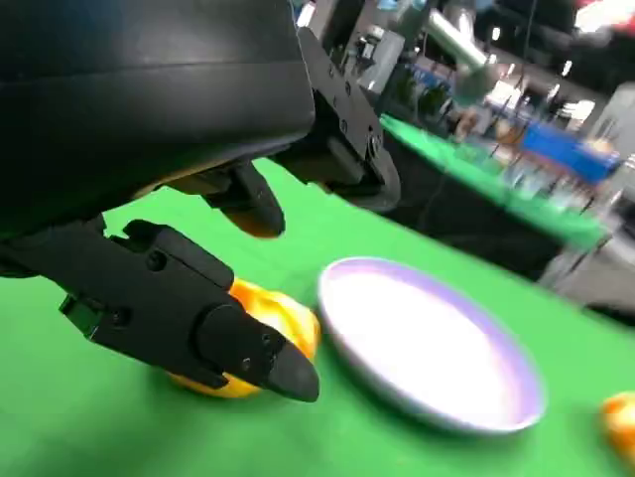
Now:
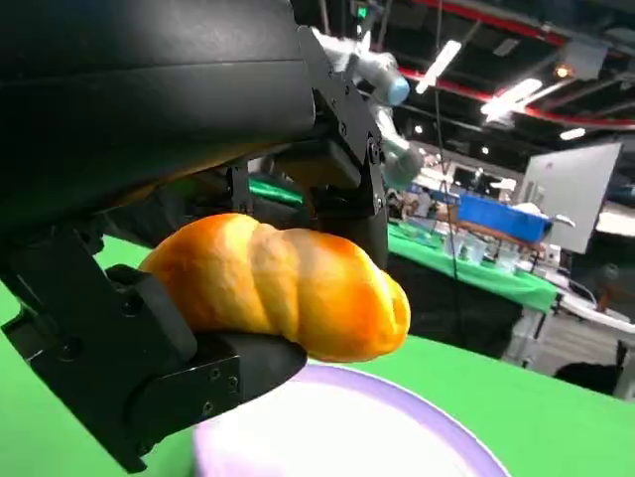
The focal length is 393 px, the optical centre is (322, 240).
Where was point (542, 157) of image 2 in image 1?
[630, 90]
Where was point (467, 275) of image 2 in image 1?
[517, 207]
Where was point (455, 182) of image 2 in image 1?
[525, 97]
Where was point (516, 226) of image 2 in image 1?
[580, 163]
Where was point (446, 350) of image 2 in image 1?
[487, 271]
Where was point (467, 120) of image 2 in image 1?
[560, 26]
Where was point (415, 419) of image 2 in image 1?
[459, 318]
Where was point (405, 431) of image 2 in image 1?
[450, 325]
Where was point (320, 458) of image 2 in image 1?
[390, 331]
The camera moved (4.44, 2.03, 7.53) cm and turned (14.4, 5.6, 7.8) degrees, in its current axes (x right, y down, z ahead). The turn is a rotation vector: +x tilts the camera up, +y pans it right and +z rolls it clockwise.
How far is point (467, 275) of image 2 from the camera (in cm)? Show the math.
In image 1: (517, 207)
Lens distortion: small
Without the rotation = (517, 207) rotated by (-14.4, -5.6, -7.8) degrees = (472, 283)
Disparity in y = 283 − 275 = 8 px, too small to triangulate
Depth by eye ≈ 93.5 cm
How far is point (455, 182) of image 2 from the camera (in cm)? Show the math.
In image 1: (525, 97)
Lens distortion: small
Without the rotation = (525, 97) rotated by (-14.4, -5.6, -7.8) degrees = (455, 184)
Disparity in y = 184 − 182 = 2 px, too small to triangulate
Depth by eye ≈ 564.5 cm
